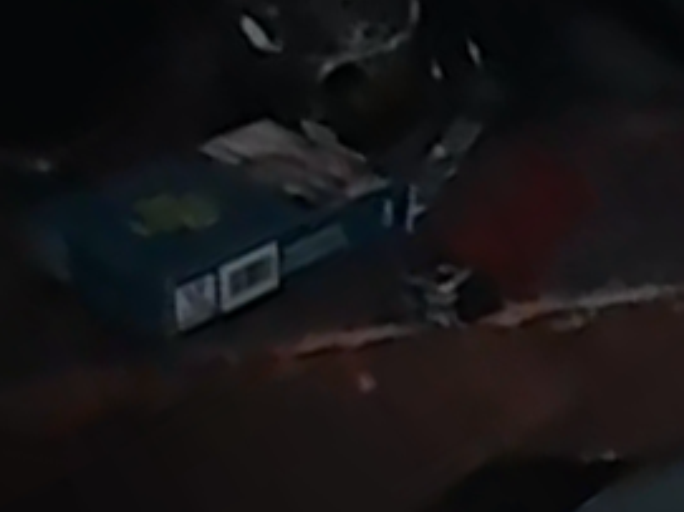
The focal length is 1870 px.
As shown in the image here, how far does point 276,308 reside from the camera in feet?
1.510

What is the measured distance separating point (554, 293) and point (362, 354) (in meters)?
0.050

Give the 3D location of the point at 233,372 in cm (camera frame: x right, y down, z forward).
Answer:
(-2.6, 2.8, 45.5)

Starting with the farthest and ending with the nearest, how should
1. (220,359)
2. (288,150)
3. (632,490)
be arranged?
1. (632,490)
2. (288,150)
3. (220,359)

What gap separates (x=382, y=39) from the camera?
0.532 metres

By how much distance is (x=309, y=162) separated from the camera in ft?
1.598

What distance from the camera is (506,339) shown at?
1.541 feet

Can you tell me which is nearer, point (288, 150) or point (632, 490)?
point (288, 150)

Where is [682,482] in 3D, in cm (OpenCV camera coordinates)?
(10.2, 6.8, 57.2)

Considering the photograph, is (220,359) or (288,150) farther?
(288,150)

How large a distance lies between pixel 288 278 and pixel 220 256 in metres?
0.022

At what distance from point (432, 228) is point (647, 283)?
0.057m

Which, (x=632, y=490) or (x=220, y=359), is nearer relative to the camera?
(x=220, y=359)

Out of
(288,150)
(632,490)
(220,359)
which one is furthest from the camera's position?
(632,490)

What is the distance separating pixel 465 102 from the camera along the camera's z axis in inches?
21.48

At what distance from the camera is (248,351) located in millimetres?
450

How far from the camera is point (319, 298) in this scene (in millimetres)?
464

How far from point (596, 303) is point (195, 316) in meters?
0.101

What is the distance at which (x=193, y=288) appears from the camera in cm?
44.5

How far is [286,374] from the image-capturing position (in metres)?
0.457

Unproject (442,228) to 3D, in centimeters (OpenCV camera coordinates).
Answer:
(2.6, -0.7, 49.4)

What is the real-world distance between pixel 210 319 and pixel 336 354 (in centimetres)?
3.2
